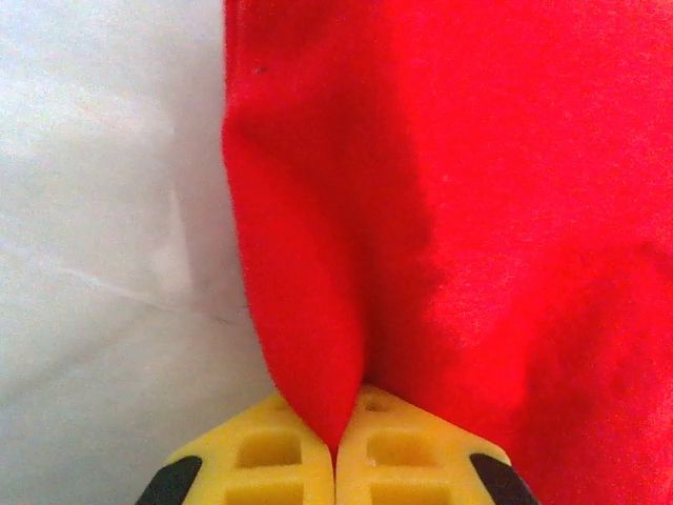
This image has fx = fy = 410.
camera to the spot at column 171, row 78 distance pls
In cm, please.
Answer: 7.6 cm
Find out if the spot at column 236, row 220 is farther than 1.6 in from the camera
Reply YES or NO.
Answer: YES
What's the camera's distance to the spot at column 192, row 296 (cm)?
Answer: 8.2 cm
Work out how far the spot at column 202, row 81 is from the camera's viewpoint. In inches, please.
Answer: 3.1 in
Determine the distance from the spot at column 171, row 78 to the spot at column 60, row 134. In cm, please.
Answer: 2.1 cm
